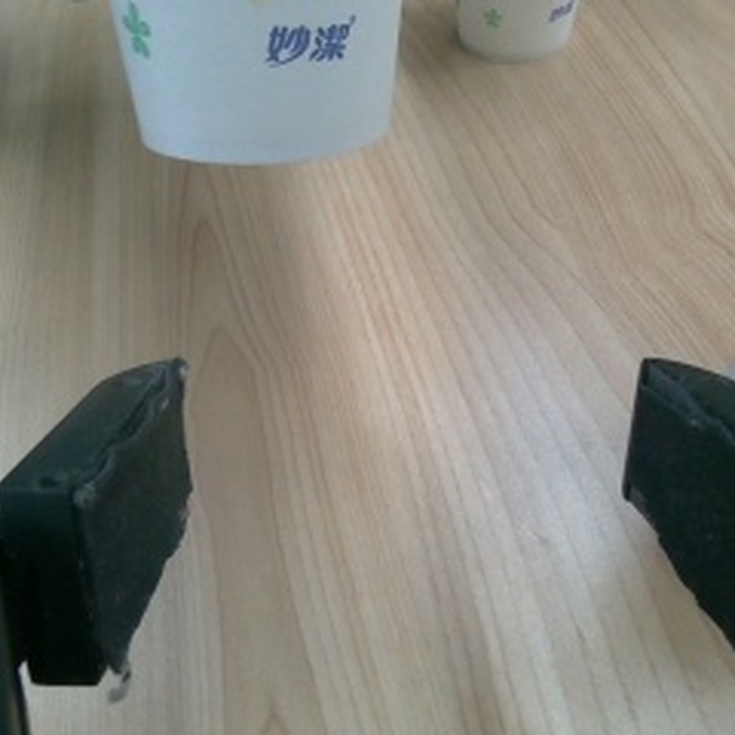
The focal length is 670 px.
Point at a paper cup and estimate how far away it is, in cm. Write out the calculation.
Location: (537, 32)
Endpoints: (460, 30), (568, 30)
Apparent size = 568 - 460 = 108 px
Real size ≈ 4.8 cm
Distance from the camera = focal length × real size / apparent size = 670 × 4.8 / 108 = 29.8 cm
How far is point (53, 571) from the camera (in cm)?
6.5
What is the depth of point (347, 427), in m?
0.210
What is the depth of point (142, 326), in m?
0.245
